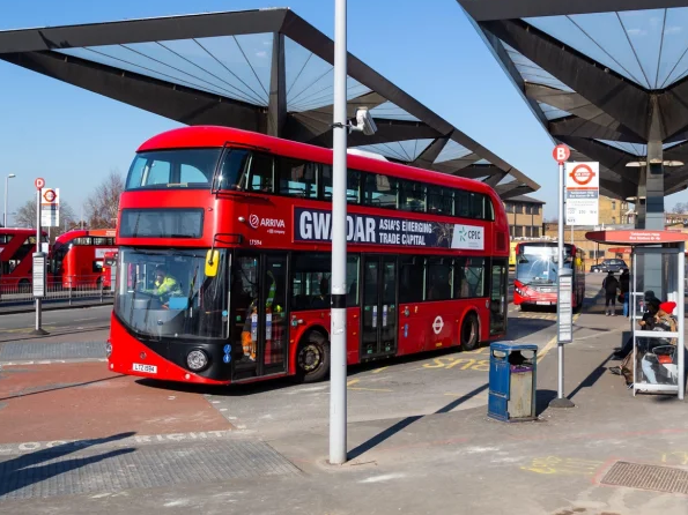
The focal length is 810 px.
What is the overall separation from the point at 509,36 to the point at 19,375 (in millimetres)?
13743

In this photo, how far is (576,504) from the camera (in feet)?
24.3

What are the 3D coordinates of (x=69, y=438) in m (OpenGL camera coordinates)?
(-3.50, -2.32, -10.90)

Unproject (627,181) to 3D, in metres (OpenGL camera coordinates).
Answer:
(17.56, 4.69, -48.59)

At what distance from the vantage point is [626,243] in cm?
1374

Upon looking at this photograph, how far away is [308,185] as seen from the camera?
14.6m

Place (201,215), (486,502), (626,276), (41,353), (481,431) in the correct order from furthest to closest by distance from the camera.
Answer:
(626,276) > (41,353) > (201,215) > (481,431) > (486,502)

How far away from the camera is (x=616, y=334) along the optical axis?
24796 mm

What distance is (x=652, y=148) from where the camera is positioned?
2671cm

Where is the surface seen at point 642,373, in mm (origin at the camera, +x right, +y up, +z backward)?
(5231, -2046, -13823)

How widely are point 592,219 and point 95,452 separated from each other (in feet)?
26.8

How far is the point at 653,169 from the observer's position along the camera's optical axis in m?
27.4

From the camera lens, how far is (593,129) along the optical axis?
3104cm

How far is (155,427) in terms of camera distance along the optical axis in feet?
38.0

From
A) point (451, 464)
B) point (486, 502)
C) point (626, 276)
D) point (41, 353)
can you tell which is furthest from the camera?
point (626, 276)

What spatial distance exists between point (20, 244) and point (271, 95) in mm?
23955

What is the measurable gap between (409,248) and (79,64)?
39.0 feet

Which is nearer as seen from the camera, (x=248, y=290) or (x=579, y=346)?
(x=248, y=290)

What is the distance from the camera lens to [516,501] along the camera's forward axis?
297 inches

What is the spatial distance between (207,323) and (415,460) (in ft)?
16.2

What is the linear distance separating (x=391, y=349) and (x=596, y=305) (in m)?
25.0

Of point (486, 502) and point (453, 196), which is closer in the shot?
point (486, 502)
